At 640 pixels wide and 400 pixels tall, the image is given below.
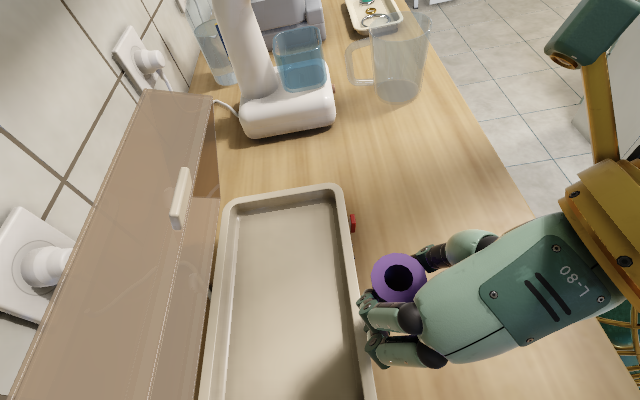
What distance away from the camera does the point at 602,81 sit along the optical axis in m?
0.13

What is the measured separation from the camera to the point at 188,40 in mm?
747

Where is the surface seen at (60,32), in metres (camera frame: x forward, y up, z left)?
(0.378, 0.197, 0.306)

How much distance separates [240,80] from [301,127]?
0.12m

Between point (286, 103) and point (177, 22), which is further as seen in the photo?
point (177, 22)

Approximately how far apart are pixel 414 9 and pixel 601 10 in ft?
9.48

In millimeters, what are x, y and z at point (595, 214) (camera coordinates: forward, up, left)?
(116, -5, -100)

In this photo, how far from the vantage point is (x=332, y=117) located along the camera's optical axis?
0.53 metres

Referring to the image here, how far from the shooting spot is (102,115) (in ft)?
1.39

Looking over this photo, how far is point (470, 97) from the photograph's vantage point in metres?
1.82

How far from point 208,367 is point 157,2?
672 millimetres

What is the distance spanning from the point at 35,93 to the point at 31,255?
172 millimetres

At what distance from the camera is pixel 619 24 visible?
0.12 metres

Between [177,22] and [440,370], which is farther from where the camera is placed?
[177,22]

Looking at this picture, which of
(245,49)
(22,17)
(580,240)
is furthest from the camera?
(245,49)

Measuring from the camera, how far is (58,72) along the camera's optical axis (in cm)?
36.6

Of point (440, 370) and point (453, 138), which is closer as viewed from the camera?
point (440, 370)

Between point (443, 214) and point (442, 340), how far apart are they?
0.961 ft

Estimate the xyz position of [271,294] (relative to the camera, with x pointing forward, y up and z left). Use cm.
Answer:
(33.9, -10.0, 5.1)

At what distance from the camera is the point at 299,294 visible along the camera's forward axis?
1.097 feet

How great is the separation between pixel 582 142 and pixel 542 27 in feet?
3.57

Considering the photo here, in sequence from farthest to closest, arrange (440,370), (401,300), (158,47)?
1. (158,47)
2. (440,370)
3. (401,300)

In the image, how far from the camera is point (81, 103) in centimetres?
39.2
